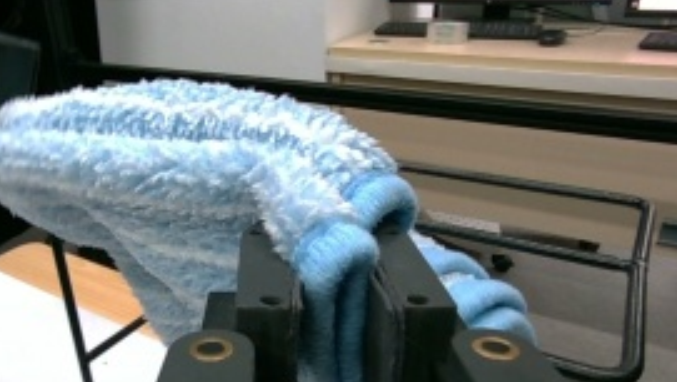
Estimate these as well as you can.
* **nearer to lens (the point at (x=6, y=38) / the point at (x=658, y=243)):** The point at (x=6, y=38)
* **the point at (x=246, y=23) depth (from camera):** 1.53m
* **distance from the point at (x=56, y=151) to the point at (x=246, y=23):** 1.51m
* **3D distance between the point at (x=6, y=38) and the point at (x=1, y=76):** 0.01m
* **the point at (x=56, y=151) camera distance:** 0.11m
